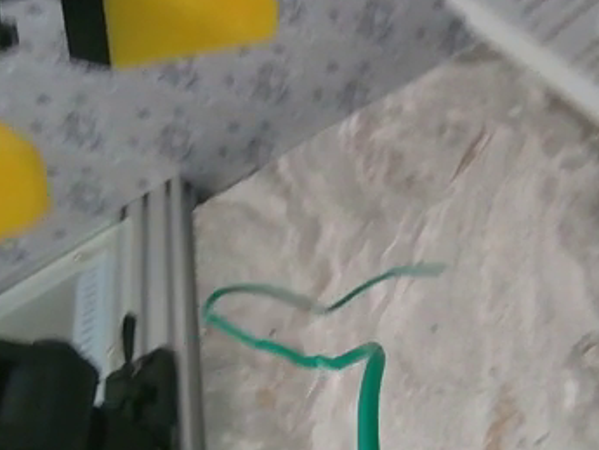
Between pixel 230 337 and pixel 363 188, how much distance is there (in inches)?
6.34

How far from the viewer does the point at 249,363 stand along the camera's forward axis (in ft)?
1.696

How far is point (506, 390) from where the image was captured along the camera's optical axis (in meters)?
0.389

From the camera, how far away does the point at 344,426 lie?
0.437 metres

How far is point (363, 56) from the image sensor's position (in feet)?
2.145

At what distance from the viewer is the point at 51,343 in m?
0.448

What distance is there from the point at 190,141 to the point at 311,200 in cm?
17.6

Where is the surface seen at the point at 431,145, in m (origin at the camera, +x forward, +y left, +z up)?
(0.540, -0.106, 0.064)

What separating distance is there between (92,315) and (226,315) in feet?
0.566

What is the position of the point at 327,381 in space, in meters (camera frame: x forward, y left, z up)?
(0.467, -0.020, -0.108)

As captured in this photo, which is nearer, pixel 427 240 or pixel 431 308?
pixel 431 308

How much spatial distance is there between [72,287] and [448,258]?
0.418m

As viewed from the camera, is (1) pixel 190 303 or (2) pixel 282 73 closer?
(1) pixel 190 303

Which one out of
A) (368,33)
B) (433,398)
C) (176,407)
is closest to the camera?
(433,398)

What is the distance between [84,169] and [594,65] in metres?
0.487

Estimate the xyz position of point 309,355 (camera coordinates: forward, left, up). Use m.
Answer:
(0.501, -0.008, -0.097)

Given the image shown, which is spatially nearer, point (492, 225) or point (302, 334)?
point (492, 225)

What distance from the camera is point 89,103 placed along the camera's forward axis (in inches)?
25.62

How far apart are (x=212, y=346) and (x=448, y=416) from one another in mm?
219

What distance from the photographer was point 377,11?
62.2 centimetres

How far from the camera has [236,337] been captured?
540 mm

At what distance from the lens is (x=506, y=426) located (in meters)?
0.377

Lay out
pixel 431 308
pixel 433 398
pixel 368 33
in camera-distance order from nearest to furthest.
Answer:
pixel 433 398 < pixel 431 308 < pixel 368 33
